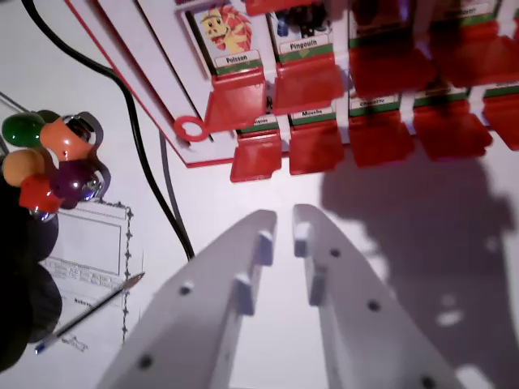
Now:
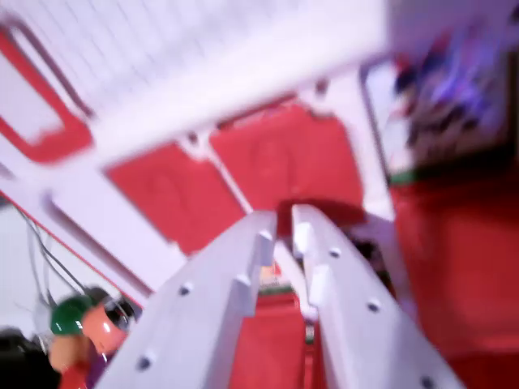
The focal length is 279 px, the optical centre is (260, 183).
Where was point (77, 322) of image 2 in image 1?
[35, 135]
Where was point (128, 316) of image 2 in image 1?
[91, 132]
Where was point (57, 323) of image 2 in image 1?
[12, 135]
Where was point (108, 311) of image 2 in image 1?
[68, 125]
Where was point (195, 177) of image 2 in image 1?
out of view
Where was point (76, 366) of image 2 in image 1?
[36, 178]
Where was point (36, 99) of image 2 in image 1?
out of view
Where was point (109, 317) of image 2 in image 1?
[70, 129]
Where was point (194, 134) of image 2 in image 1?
out of view
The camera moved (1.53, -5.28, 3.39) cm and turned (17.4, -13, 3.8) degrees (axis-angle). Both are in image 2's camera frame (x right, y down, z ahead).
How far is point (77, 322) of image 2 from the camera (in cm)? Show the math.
Same point in image 1: (35, 135)
Lens distortion: small
Without the rotation = (35, 135) rotated by (-17.4, 13, -3.8) degrees = (125, 233)
Shift in y = 233 - 322 = -89 px
Pixels from centre = 233 - 183 = 50 px
Depth = (focal length * move down - pixels from centre * move ahead) / shift = (279 * (-5.28) - 50 * 3.39) / (-89) = (-1473.12 - 169.5) / (-89) = -1642.62 / (-89) = 18.5 cm
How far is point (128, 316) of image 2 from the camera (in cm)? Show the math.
Same point in image 1: (91, 132)
Lens distortion: small
Without the rotation = (91, 132) rotated by (-17.4, 13, -3.8) degrees = (169, 227)
Shift in y = 227 - 316 = -89 px
Pixels from centre = 227 - 183 = 44 px
Depth = (focal length * move down - pixels from centre * move ahead) / shift = (279 * (-5.28) - 44 * 3.39) / (-89) = (-1473.12 - 149.16) / (-89) = -1622.28 / (-89) = 18.2 cm
